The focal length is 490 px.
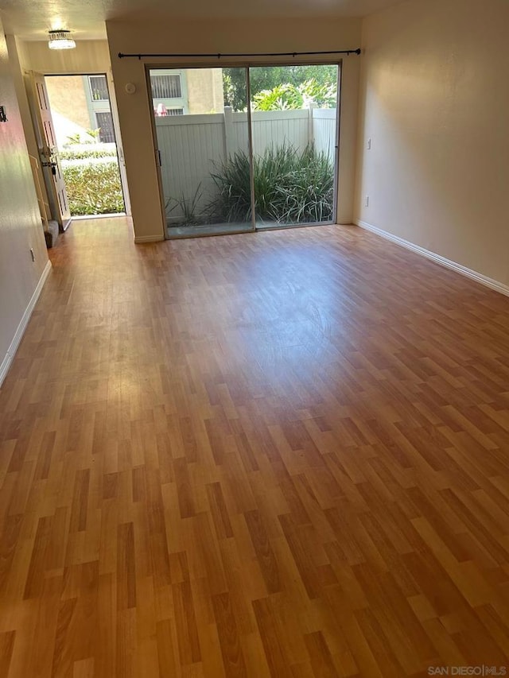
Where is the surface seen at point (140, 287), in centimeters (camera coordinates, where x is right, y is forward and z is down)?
(-107, 456, -49)

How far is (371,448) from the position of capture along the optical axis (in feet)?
7.39

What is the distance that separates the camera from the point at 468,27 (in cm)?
405

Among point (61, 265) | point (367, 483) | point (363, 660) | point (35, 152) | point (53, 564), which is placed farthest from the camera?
point (35, 152)

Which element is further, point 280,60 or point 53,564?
point 280,60

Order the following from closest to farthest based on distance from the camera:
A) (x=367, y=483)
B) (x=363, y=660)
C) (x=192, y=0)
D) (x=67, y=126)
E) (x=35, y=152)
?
(x=363, y=660) < (x=367, y=483) < (x=192, y=0) < (x=35, y=152) < (x=67, y=126)

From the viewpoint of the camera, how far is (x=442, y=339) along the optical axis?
3293mm

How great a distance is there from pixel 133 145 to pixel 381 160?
2961 mm

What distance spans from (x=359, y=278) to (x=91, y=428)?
2951 millimetres

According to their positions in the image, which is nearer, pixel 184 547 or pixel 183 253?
pixel 184 547

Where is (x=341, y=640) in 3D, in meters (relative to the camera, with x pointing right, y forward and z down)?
(0.26, 1.43, 0.89)

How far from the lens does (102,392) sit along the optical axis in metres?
2.83

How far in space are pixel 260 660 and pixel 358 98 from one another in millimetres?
6324

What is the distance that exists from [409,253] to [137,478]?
4.17m

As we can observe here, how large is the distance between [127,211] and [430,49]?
17.2ft

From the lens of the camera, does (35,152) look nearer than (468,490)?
No

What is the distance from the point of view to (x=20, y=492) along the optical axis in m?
2.07

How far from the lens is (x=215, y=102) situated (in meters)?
5.91

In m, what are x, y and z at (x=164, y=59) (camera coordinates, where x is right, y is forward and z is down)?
(-1.02, 5.47, -3.16)

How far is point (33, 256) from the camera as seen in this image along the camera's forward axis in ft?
14.8

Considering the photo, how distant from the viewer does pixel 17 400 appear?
278cm

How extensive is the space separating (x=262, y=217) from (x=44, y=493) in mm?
5287

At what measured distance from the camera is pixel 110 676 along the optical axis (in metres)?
1.36
